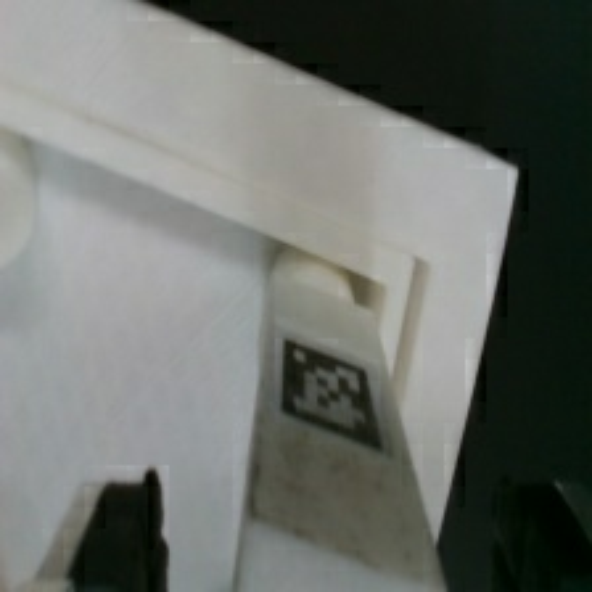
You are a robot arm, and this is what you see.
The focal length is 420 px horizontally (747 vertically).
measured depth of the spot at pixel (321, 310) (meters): 0.113
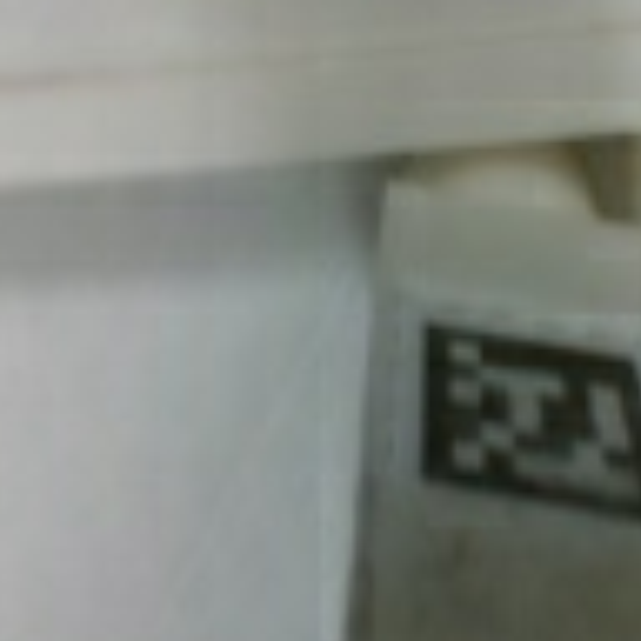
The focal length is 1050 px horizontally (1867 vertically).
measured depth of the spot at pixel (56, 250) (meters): 0.151
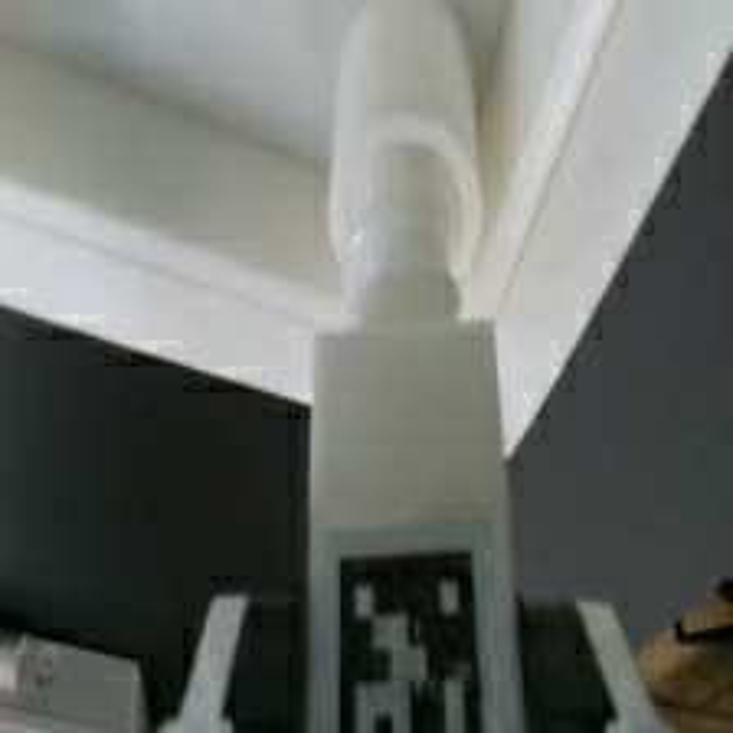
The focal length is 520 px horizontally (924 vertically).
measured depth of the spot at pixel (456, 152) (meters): 0.093
